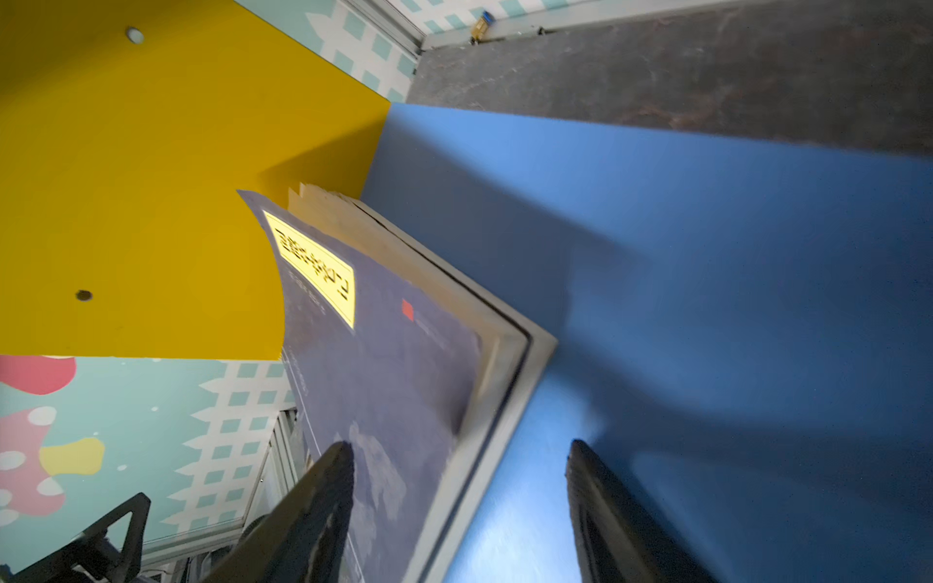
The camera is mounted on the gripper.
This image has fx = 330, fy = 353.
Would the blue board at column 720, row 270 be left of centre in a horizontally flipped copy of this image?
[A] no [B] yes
[B]

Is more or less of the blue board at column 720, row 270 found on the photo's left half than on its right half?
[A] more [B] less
[B]

